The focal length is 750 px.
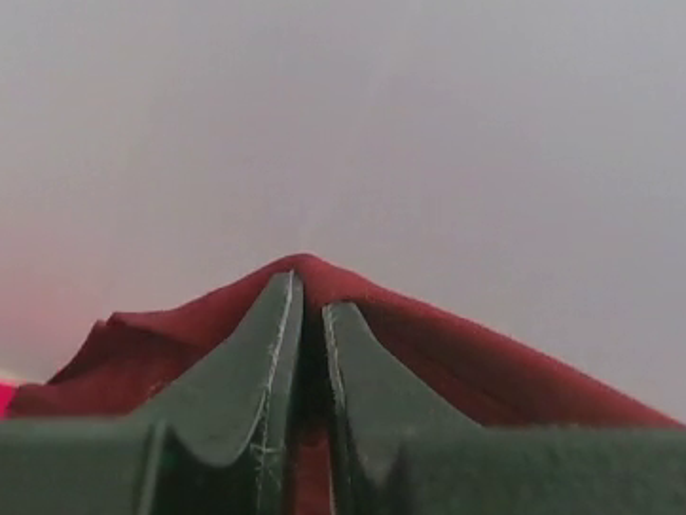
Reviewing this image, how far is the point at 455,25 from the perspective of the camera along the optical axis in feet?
2.04

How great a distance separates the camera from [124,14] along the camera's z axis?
617 mm

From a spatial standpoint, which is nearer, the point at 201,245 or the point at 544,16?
the point at 544,16

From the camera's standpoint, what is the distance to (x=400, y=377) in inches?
3.72

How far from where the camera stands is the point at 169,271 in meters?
0.76

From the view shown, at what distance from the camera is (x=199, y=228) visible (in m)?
0.73

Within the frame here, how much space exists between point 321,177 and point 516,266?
21.7 centimetres

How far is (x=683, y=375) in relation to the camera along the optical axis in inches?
32.45

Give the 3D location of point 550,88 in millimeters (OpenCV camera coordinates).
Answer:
(183, -150, 652)

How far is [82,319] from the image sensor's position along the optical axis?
2.594 feet

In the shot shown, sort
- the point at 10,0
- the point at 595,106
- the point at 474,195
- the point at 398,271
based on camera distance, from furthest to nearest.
the point at 398,271 → the point at 474,195 → the point at 595,106 → the point at 10,0

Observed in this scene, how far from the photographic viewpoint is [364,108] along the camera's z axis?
0.66 m

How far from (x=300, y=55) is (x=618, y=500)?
63.6 centimetres

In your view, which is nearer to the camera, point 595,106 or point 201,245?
point 595,106

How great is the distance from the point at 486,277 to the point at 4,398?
0.52 m

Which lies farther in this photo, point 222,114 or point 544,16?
point 222,114

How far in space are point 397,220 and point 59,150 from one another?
32.8 cm

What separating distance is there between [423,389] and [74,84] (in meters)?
0.64

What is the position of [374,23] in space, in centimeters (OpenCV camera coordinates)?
(2.7, -19.9, 62.3)

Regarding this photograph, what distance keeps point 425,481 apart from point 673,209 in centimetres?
74.5

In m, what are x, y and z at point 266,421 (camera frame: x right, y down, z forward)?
(-0.009, 0.019, 0.086)

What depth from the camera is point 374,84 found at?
0.65m

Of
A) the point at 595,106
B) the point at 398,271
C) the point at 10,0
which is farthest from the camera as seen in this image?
the point at 398,271
